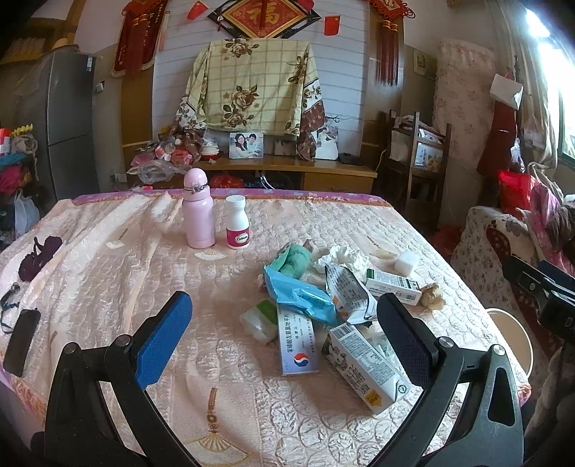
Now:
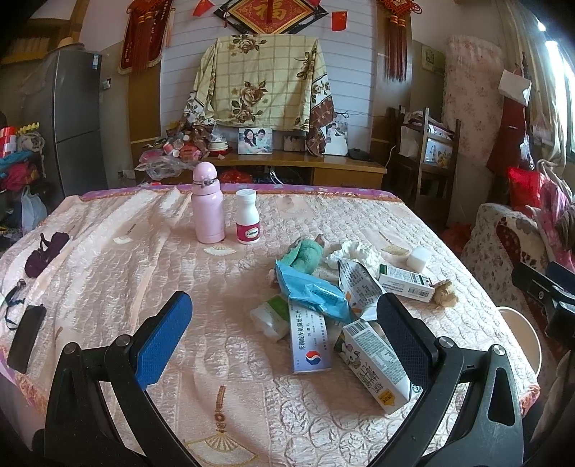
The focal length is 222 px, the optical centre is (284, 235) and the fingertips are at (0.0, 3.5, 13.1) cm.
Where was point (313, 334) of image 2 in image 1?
[301, 337]
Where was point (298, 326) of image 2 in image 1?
[286, 329]
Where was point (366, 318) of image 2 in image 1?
[353, 321]
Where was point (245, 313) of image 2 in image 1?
[235, 317]
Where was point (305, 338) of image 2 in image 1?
[293, 341]
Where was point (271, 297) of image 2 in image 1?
[260, 302]
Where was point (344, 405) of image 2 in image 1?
[332, 406]
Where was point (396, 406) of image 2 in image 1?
[383, 407]
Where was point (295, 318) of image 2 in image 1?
[284, 322]
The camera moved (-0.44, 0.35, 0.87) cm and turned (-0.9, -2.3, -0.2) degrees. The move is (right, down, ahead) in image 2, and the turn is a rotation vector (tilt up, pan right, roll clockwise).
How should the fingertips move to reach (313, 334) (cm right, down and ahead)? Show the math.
Match in image 1: (301, 337)
Lens distortion: small
With the camera's turn undone = (301, 337) rotated by (0.9, 2.3, 0.2) degrees = (309, 333)
Shift in x = 309 − 313 = -4 px, too small to triangulate
Depth ≈ 24.6 cm
Right of the camera ≈ 3.5 cm
Down from the camera ≈ 12.0 cm
Offset = (right, down, depth) − fingertips = (3.5, 12.0, 24.6) − (0.0, 3.5, 13.1) = (3.5, 8.5, 11.5) cm
If I closed now, would that point be between the fingertips? no
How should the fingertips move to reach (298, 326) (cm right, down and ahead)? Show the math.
Match in image 1: (286, 329)
Lens distortion: small
With the camera's turn undone = (286, 329) rotated by (0.9, 2.3, 0.2) degrees = (295, 325)
Shift in x = 295 − 298 = -3 px, too small to triangulate
Depth ≈ 25.1 cm
Right of the camera ≈ 1.7 cm
Down from the camera ≈ 11.0 cm
Offset = (right, down, depth) − fingertips = (1.7, 11.0, 25.1) − (0.0, 3.5, 13.1) = (1.7, 7.5, 12.0) cm
If I closed now, would that point be between the fingertips? no
